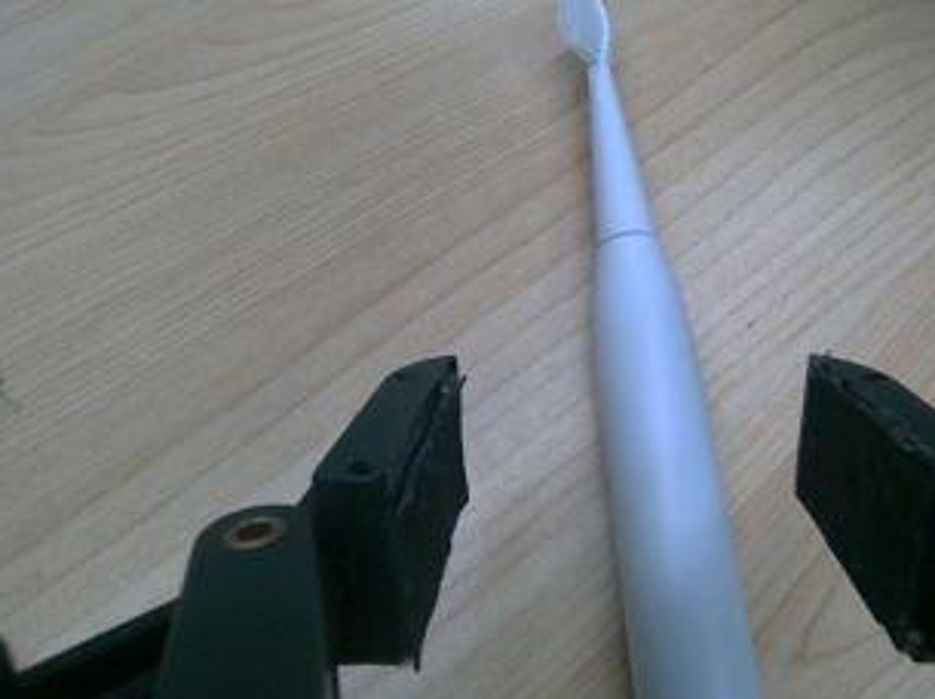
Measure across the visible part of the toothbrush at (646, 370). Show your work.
True size: about 2.5 cm
Edges: (594, 381), (697, 361)
Size in pixels = sqrt((697 - 594)^2 + (381 - 361)^2) = 105 px
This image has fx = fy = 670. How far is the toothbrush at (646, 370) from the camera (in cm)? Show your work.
Depth = focal length * true size / size in pixels = 670 * 2.5 / 105 = 16.0 cm
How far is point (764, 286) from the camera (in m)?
0.178
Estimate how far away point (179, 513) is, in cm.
15.5
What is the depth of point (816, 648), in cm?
15.0
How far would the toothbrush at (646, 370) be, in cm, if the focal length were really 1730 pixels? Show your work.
Depth = focal length * true size / size in pixels = 1730 * 2.5 / 105 = 41.2 cm
